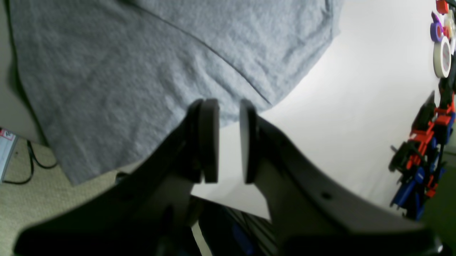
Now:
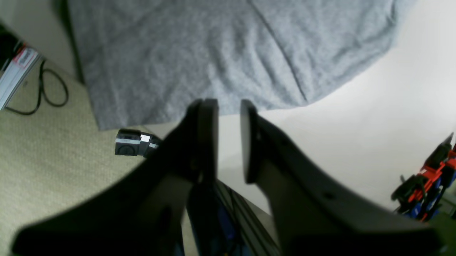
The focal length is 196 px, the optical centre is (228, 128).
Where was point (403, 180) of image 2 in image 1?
[395, 150]
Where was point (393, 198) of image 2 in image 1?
[391, 169]
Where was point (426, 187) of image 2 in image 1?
[421, 150]
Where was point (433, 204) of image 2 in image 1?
[436, 164]
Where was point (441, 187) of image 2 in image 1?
[438, 145]
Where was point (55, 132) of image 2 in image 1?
[53, 193]
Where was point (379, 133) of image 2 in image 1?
[354, 113]
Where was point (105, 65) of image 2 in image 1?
[67, 123]
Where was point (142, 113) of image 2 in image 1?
[113, 158]
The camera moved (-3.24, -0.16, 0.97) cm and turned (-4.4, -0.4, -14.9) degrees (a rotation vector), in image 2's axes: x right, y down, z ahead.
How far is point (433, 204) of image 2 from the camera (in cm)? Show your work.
Same point in image 1: (436, 164)
Lens distortion: too large to triangulate
Depth: about 56.1 cm
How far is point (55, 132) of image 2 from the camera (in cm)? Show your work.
Same point in image 1: (53, 193)
Lens distortion: small
With the camera's turn undone = (53, 193) rotated by (4.4, 0.4, 14.9) degrees = (49, 131)
Shift in x = 49 - 55 = -6 px, too small to triangulate
Depth: about 80.8 cm
